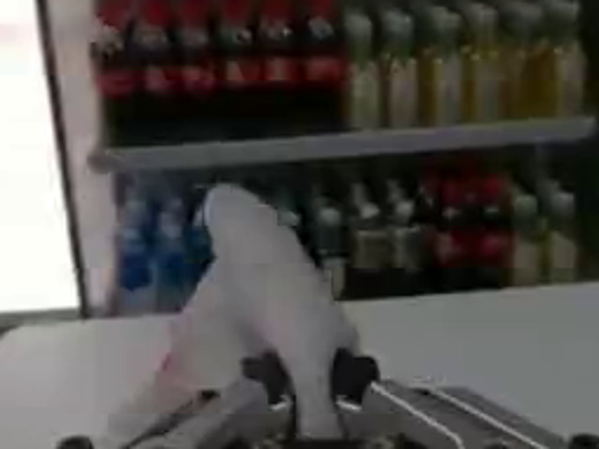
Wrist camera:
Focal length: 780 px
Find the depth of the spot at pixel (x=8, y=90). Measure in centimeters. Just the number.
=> 191.5
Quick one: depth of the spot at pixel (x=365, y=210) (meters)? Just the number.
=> 1.403
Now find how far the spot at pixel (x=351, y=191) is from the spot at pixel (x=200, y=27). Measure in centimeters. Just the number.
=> 42.6
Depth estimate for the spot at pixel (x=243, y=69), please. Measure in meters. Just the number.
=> 1.298
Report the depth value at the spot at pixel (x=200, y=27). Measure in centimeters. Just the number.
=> 129.9
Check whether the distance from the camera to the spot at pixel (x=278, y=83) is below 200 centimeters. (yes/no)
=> Yes.
